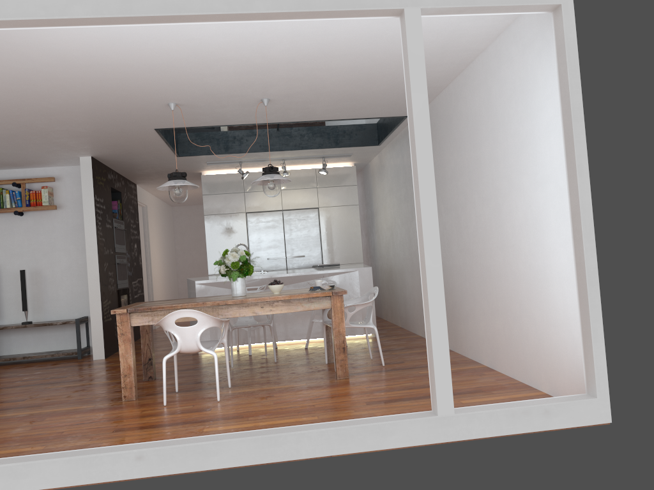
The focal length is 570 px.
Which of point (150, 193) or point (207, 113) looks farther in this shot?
point (150, 193)

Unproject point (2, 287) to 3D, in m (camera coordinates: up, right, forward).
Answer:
(-0.55, -4.22, 7.36)

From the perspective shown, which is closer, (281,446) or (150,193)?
(281,446)

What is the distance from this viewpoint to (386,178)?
8.00 m

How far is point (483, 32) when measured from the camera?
13.1 feet

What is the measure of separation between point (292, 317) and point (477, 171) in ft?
10.3

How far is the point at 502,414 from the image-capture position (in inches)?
118

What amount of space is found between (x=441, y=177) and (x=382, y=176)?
2.65m

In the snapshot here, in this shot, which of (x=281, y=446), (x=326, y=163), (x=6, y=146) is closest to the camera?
(x=281, y=446)

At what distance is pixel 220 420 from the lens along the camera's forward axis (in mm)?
3715

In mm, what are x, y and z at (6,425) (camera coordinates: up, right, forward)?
(-1285, -2273, 4019)

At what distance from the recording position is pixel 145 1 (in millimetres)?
2869

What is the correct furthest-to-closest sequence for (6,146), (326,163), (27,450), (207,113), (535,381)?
(326,163) → (6,146) → (207,113) → (535,381) → (27,450)

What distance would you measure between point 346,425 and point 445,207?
3176 mm

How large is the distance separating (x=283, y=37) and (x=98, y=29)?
3.81 feet

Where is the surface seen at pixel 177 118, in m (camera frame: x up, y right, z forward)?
(1.25, -1.47, 5.58)

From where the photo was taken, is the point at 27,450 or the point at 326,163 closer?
the point at 27,450

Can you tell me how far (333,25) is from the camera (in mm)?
3656

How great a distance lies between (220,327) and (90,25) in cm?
243

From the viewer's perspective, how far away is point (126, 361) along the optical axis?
4.52 m

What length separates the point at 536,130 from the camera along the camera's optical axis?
3622mm

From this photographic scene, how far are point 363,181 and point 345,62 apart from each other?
5.38 metres

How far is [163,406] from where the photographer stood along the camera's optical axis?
4249 mm
